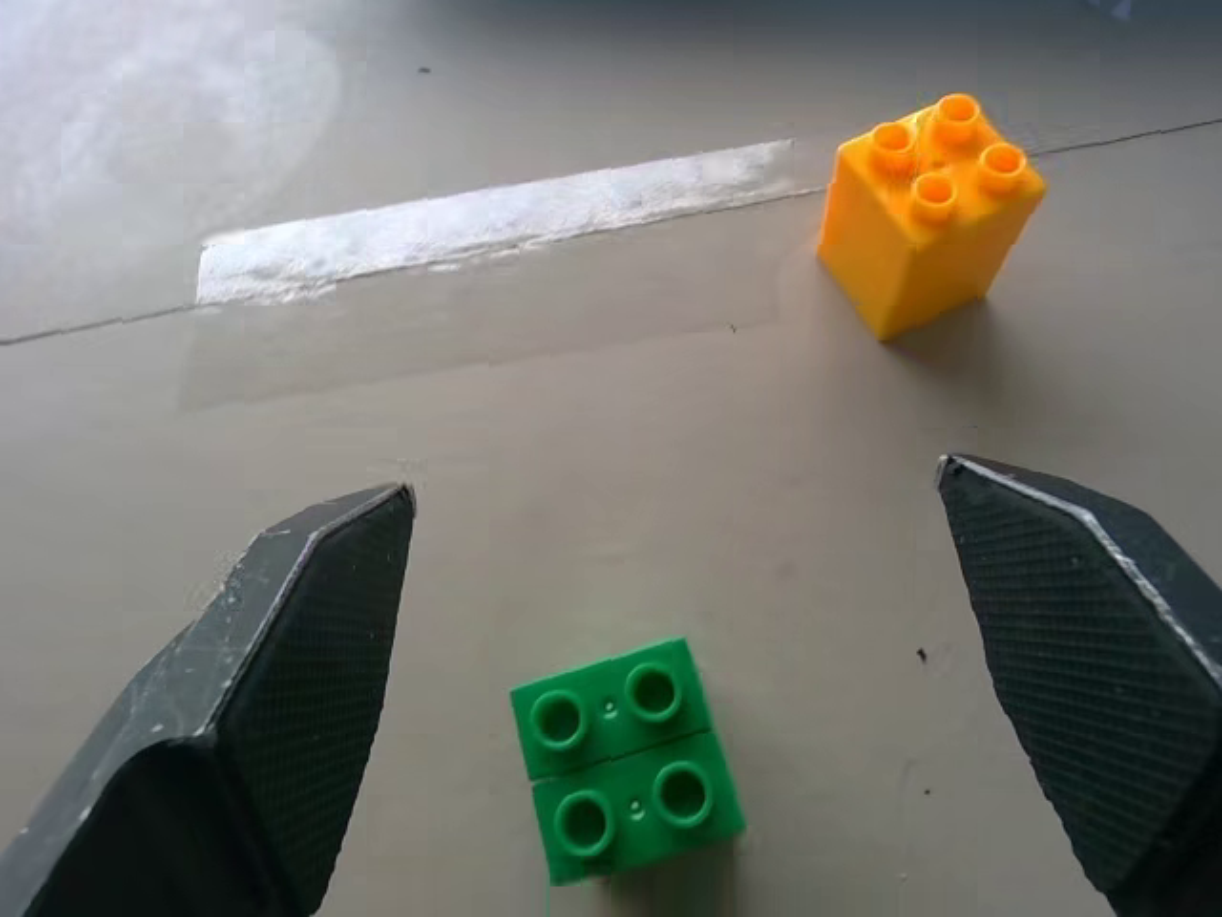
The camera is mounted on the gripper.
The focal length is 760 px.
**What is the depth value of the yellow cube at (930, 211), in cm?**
15 centimetres

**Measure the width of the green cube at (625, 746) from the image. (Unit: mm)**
32 millimetres

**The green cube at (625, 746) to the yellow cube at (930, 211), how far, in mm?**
118 millimetres

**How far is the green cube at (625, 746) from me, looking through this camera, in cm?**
12 centimetres

